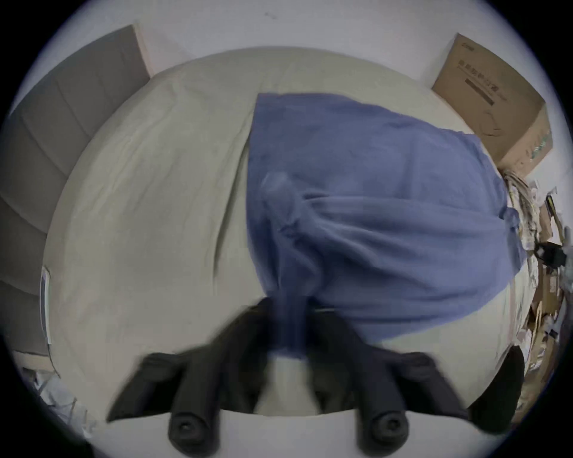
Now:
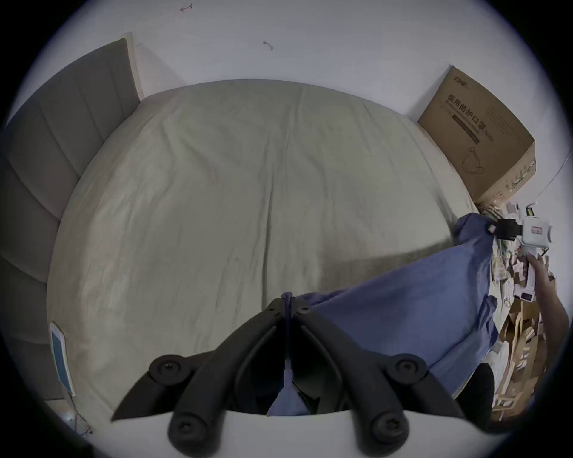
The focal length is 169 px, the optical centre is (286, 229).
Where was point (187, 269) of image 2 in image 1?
[163, 167]
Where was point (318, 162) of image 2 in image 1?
[315, 88]
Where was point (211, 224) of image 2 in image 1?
[197, 129]
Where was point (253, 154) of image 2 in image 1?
[249, 84]
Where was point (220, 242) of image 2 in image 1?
[201, 140]
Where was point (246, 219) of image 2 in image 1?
[232, 122]
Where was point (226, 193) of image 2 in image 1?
[216, 109]
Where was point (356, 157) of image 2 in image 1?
[358, 89]
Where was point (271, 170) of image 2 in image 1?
[264, 92]
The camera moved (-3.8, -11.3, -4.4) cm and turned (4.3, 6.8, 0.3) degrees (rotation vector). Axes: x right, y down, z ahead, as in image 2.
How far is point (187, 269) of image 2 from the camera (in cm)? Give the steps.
Same point in image 1: (163, 167)
Lens distortion: too large to triangulate
Estimated depth ≈ 18.9 cm
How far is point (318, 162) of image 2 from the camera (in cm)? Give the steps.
Same point in image 1: (315, 88)
Lens distortion: too large to triangulate
Estimated depth ≈ 30.6 cm
